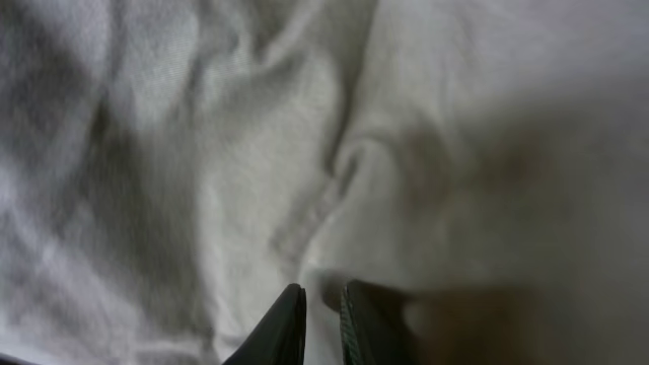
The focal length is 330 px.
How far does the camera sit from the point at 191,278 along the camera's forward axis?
0.430 feet

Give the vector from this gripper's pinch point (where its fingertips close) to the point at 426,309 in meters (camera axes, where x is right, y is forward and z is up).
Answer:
(0.033, 0.009, -0.006)

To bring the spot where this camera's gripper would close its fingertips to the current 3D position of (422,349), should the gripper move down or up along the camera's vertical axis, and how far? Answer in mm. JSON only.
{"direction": "down", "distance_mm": 19}

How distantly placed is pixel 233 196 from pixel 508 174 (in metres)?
0.10

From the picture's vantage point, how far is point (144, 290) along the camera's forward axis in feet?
0.44

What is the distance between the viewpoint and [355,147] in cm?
11.4

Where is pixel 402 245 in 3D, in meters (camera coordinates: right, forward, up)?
(0.026, 0.105, -0.021)

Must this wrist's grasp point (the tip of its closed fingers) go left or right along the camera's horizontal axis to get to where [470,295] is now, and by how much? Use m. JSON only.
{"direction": "right", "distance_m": 0.046}

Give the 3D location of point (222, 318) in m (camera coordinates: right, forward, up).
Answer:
(-0.038, 0.125, -0.053)

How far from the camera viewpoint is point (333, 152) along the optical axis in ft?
0.39

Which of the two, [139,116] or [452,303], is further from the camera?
[139,116]

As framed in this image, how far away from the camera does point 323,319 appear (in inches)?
4.31

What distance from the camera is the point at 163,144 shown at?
134mm

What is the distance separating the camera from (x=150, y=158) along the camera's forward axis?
135 mm

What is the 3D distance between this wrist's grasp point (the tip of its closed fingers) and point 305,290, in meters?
0.02

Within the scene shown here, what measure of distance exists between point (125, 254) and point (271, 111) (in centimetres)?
8.6

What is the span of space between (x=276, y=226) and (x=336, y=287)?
0.101ft

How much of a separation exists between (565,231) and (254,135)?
0.11 meters

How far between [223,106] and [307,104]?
0.109 feet

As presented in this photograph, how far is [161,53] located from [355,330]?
0.13 meters

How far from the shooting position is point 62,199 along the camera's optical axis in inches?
5.60

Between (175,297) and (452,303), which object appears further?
(175,297)

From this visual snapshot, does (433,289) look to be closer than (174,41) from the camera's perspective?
Yes

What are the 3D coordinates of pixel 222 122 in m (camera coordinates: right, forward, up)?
(-0.038, 0.127, 0.023)

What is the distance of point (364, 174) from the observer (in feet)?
0.37
